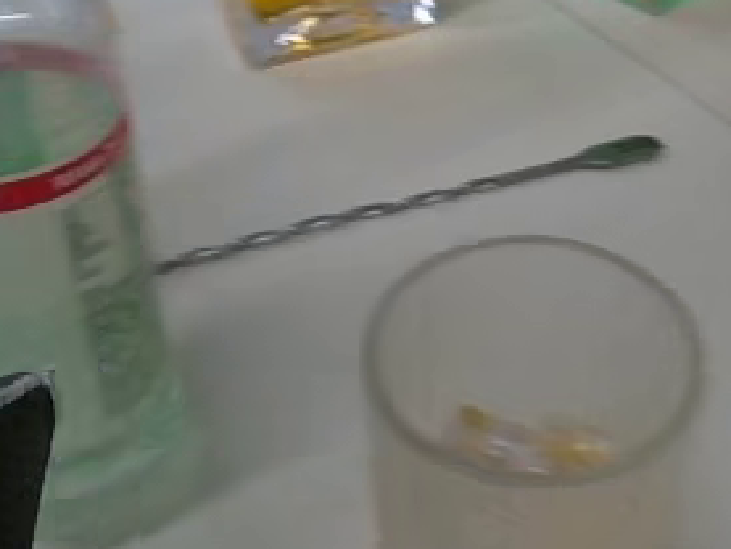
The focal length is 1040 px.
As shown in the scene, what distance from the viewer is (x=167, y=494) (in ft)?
0.95

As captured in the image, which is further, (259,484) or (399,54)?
(399,54)

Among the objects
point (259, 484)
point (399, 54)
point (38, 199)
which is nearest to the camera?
point (38, 199)

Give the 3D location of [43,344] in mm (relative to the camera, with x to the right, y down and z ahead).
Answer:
(-73, 16, 232)

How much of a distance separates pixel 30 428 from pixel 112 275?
0.14 meters

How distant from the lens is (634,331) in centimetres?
22.2

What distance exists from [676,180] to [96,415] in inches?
9.32

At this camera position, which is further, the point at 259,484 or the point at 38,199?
the point at 259,484

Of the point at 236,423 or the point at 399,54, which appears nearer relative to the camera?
the point at 236,423

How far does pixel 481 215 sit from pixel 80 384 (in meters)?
0.18

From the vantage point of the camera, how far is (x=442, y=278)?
22.3cm

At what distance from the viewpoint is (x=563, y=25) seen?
1.545 feet

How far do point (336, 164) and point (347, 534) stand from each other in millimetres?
167

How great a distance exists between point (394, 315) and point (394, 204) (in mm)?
168

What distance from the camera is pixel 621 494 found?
0.604ft

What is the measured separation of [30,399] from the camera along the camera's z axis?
0.309ft

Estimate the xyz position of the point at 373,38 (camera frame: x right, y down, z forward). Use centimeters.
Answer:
(0.3, -10.4, 46.7)

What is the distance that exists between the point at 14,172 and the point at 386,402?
88 millimetres

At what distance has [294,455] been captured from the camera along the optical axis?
0.992ft

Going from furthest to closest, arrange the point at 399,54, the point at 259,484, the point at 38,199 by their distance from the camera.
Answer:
the point at 399,54, the point at 259,484, the point at 38,199

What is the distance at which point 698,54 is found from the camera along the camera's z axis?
17.70 inches

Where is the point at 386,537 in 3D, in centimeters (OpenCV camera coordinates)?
(0.5, 6.1, 23.8)

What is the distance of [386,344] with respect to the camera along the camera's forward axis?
0.22 meters
